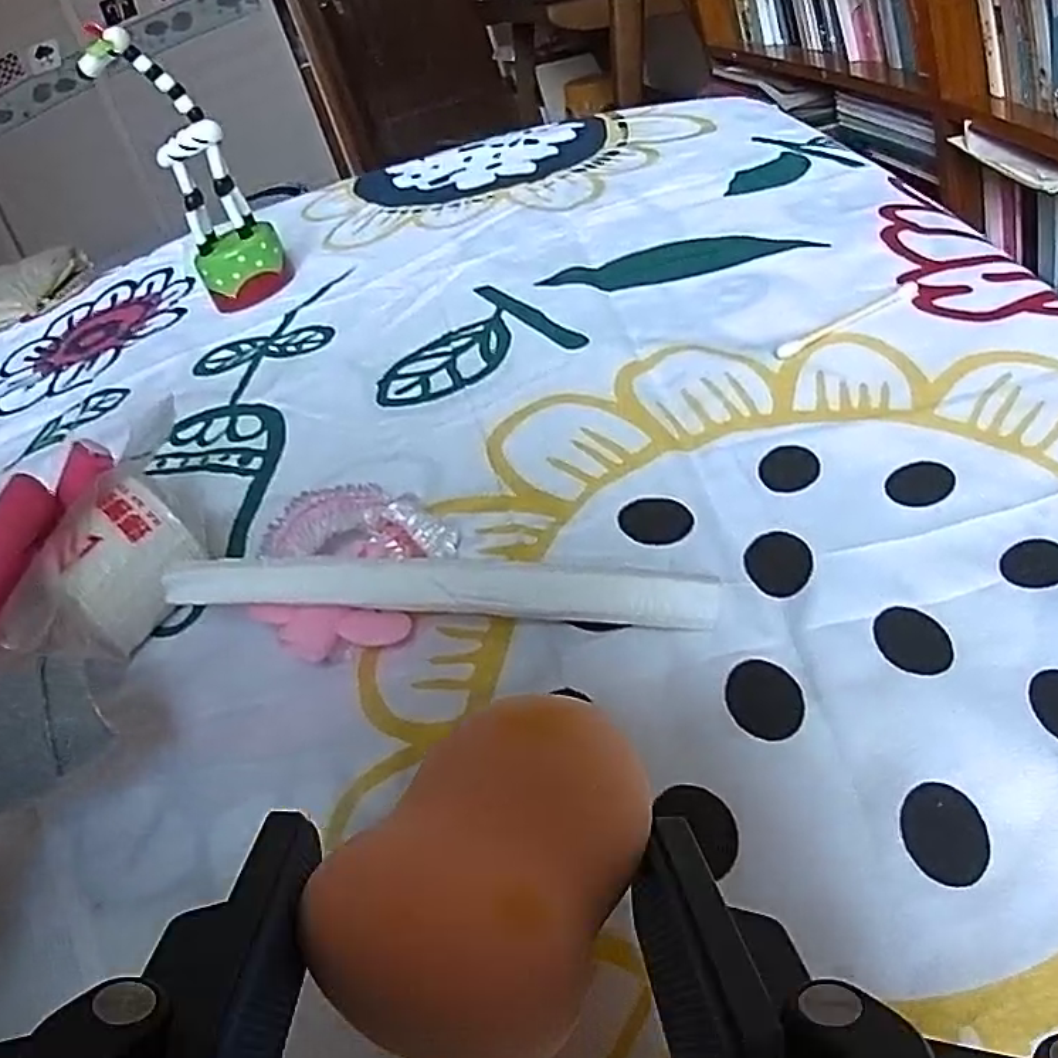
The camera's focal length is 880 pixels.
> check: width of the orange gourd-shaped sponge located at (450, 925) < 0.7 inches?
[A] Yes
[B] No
B
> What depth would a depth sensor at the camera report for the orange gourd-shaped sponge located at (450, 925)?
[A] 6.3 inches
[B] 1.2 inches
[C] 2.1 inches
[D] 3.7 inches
D
